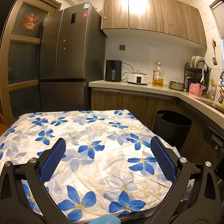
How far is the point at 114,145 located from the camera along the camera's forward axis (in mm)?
383

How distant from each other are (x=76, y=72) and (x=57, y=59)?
1.047 feet

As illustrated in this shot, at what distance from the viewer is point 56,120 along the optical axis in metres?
0.52

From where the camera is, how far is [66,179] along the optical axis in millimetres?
217

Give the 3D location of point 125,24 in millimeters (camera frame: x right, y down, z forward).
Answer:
(181, -1090, 978)

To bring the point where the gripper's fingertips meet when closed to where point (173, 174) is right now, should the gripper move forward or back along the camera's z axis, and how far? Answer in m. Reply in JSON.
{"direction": "back", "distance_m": 0.071}

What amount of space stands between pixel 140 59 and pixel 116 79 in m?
0.54

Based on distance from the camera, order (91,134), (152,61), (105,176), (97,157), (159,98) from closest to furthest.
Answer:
(105,176) < (97,157) < (91,134) < (159,98) < (152,61)

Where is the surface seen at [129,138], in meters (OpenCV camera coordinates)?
(0.073, 0.111, 0.430)

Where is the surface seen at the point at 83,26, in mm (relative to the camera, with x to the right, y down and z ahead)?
(-290, -887, 784)

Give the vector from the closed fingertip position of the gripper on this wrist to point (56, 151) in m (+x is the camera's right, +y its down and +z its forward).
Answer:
(-0.049, 0.007, -0.045)

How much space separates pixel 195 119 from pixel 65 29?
1520mm

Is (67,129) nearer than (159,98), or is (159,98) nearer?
(67,129)

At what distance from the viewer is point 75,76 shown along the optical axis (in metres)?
0.99

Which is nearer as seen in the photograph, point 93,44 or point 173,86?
point 93,44

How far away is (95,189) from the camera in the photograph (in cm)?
21.2

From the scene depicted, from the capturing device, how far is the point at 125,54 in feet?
4.70

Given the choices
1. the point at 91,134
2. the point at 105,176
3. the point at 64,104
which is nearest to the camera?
the point at 105,176

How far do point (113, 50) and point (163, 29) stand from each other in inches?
33.07

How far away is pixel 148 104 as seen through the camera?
106.7cm

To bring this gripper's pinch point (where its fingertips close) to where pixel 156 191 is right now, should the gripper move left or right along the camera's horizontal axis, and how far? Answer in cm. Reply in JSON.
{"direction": "right", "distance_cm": 13.5}

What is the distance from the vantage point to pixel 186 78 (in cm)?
128.7

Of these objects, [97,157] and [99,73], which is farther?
[99,73]

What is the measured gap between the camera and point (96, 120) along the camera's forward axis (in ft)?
1.88

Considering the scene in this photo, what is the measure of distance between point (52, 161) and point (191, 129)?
87.4 cm

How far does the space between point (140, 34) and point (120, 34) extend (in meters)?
0.30

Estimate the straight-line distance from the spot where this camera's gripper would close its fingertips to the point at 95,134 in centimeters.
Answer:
31.9
